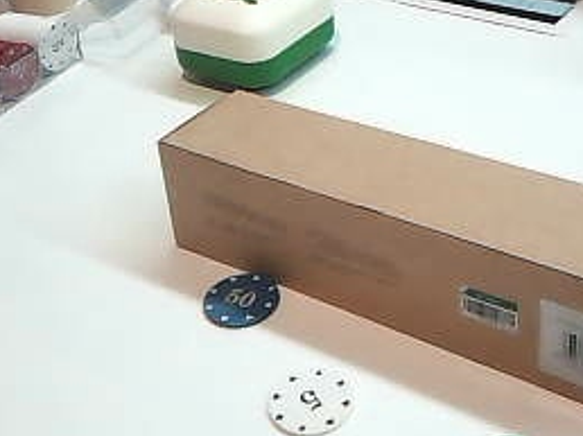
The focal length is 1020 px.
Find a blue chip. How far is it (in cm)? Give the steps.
Position in the image: (242, 299)
Edge pixels: (204, 300), (279, 300)
Size in pixels = 279 - 204 = 75 px
Actual size: about 3.8 cm
Distance from the camera = focal length * actual size / size in pixels = 1020 * 3.8 / 75 = 51.7 cm
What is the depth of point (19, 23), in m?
0.747
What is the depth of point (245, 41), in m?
0.676
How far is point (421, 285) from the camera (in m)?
0.470
